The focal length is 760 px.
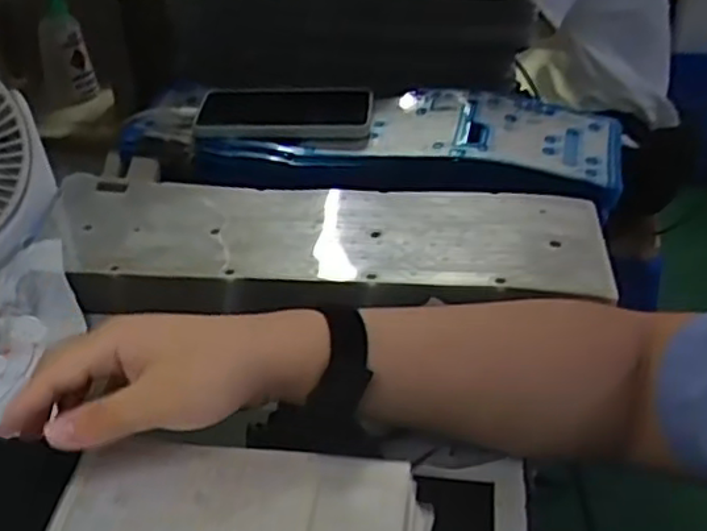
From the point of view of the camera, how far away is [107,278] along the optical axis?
565 millimetres

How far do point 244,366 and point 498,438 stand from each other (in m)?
0.156

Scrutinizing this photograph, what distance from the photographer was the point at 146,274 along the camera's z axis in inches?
21.89

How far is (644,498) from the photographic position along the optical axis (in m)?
0.581

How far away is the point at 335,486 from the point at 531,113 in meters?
0.478

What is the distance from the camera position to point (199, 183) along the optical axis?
0.659 meters

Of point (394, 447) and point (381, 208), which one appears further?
point (381, 208)

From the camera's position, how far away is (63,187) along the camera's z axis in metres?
0.655

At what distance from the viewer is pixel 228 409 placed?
391 mm

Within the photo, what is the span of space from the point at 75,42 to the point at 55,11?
43 millimetres

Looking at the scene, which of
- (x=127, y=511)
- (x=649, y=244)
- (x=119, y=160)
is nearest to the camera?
(x=127, y=511)

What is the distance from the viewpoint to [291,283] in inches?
21.20

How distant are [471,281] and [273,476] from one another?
0.217 m

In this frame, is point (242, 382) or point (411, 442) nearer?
point (242, 382)

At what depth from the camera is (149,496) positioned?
0.375 m

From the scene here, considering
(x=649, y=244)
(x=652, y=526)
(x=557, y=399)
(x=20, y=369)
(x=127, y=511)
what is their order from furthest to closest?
(x=649, y=244), (x=652, y=526), (x=20, y=369), (x=557, y=399), (x=127, y=511)

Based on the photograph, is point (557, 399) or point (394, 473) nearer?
point (394, 473)

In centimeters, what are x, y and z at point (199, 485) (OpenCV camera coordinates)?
(-7.9, 11.3, 37.7)

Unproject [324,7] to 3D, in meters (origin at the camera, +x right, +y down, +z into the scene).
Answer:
(-0.032, -0.267, 0.810)

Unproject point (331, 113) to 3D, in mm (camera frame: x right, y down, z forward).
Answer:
(-25, -156, 802)

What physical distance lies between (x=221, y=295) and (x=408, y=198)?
0.180 meters

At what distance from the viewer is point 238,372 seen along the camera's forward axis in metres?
0.392

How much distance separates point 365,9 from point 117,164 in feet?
1.042
